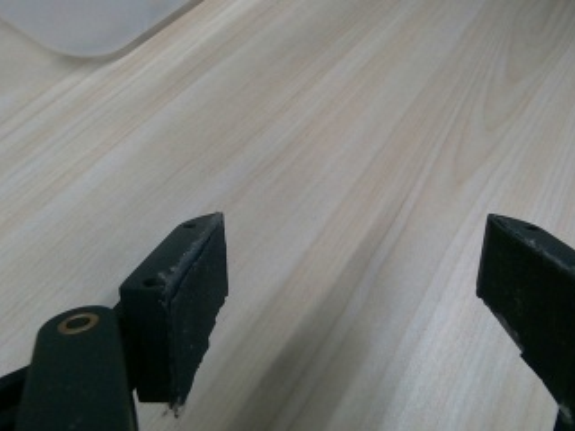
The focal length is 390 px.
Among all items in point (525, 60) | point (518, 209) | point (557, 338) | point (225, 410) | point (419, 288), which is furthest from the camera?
point (525, 60)

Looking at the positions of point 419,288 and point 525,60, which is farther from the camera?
point 525,60

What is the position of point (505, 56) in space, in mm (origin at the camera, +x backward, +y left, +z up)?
(-211, -124, 91)

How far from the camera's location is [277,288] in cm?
13.9

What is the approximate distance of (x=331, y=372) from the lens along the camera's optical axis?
12.9cm

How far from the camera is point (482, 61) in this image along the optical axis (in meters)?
0.206

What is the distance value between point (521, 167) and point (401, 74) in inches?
2.94

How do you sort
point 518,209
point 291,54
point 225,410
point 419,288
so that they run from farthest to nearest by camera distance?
point 291,54, point 518,209, point 419,288, point 225,410

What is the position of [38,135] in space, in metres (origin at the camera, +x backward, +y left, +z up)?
(-0.153, 0.093, 0.030)

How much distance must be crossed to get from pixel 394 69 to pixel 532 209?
0.095 metres

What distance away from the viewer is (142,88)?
0.169 meters

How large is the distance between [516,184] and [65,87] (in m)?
0.199

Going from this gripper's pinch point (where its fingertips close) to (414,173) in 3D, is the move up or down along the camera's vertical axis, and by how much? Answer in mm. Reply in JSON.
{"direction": "up", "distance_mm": 26}

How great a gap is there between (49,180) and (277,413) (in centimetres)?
11.3

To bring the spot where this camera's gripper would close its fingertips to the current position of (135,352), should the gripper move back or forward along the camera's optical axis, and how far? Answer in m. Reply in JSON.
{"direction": "back", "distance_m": 0.044}

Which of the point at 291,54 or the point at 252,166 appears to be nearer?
the point at 252,166

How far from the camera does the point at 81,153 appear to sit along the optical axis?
0.500 feet

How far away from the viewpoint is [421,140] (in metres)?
0.176

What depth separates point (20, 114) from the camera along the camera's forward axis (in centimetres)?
15.6

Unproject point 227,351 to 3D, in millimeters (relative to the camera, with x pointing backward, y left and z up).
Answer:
(-128, 19, -44)

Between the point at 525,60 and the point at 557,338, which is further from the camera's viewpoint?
the point at 525,60

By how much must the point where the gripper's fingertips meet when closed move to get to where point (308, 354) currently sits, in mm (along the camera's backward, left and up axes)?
(-19, 12, -39)

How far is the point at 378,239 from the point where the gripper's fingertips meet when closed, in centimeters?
4.3

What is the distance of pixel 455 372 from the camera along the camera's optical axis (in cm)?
13.3

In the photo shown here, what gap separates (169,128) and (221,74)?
3.7 cm

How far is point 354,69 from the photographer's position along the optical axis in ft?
0.624

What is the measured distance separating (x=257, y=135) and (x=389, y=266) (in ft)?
0.250
